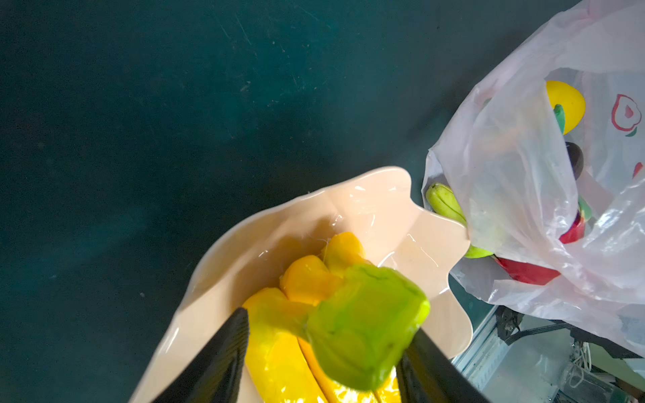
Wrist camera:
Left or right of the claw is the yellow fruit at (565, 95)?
I'd say right.
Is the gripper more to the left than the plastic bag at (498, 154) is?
yes
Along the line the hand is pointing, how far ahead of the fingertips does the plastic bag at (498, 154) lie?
8.8 cm forward.
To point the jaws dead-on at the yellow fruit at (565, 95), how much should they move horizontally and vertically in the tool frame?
Go 27.8 cm right and 6.9 cm up.
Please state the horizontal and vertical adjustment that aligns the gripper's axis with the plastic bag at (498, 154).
Move the gripper 12.3 cm right and 4.2 cm up.
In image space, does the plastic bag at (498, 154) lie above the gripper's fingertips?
Yes.
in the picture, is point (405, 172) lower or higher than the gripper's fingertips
In the picture, point (405, 172) appears higher than the gripper's fingertips.
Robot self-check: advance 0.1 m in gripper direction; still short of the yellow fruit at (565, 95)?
yes
